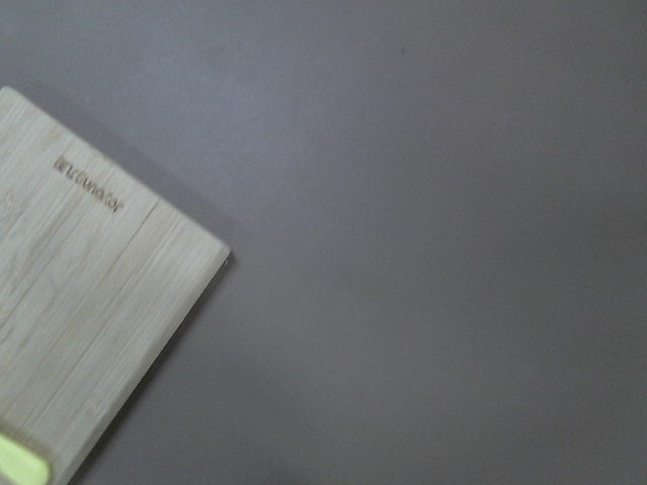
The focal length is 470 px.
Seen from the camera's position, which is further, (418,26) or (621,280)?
(418,26)

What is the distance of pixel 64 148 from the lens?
366 mm

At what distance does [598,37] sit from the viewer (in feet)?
1.109

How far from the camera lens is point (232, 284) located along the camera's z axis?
1.158 ft

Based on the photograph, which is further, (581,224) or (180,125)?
(180,125)

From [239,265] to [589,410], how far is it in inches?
10.32

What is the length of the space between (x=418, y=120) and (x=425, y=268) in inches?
4.35

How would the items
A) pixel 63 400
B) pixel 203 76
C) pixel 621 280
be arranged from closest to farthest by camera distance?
pixel 621 280
pixel 63 400
pixel 203 76

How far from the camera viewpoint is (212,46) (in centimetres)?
38.0

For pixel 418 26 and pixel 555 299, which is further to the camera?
pixel 418 26

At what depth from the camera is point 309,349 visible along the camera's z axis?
13.35 inches

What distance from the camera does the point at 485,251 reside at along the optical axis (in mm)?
331

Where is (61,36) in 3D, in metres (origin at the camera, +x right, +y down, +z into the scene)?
(-0.225, -0.174, 0.398)

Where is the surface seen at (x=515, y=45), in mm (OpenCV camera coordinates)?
(141, -145, 346)

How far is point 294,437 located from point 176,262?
0.152m

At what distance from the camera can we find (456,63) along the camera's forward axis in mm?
351

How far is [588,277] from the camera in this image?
0.319 meters

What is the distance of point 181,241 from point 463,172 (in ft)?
0.697

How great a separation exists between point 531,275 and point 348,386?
0.491 feet

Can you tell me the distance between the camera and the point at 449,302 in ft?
1.081

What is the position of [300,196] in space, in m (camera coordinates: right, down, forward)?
(-0.018, -0.034, 0.354)

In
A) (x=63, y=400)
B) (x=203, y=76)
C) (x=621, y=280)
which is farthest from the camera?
(x=203, y=76)

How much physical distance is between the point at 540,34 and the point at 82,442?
448 mm
